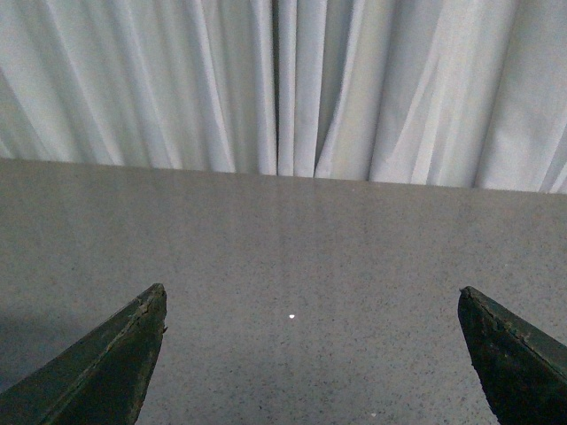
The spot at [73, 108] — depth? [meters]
Around 0.72 meters
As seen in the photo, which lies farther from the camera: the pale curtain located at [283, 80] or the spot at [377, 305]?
The pale curtain located at [283, 80]
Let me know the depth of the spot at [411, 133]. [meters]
Around 0.57 meters
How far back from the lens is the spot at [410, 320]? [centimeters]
Around 38 centimeters
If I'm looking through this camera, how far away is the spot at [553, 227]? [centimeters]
Around 51 centimeters
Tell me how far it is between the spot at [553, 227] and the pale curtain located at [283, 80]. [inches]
Around 18 inches
